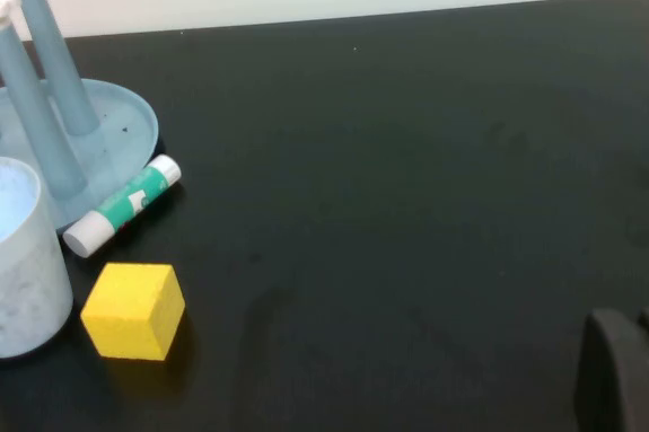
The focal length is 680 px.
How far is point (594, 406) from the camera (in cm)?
10.4
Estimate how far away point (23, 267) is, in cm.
28.3
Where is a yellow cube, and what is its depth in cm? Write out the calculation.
Pixel: (134, 310)
Endpoints: (83, 309), (183, 314)
Span in pixels = √((183 - 83)² + (314 - 309)²) = 100 px
Actual span ≈ 4.3 cm
Distance from the camera = focal length × actual span / span in pixels = 680 × 4.3 / 100 = 29.2 cm
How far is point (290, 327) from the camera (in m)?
0.31
